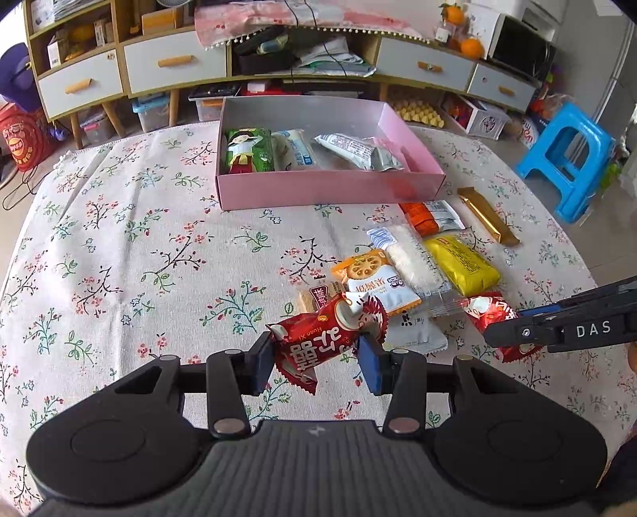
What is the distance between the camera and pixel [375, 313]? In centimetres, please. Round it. 15 cm
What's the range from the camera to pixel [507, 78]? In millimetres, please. 972 mm
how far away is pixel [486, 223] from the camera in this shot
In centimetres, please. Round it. 32 cm
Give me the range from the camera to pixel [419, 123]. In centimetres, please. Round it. 117 cm
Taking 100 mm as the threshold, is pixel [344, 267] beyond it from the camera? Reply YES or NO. YES
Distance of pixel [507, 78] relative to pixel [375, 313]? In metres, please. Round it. 1.53 m
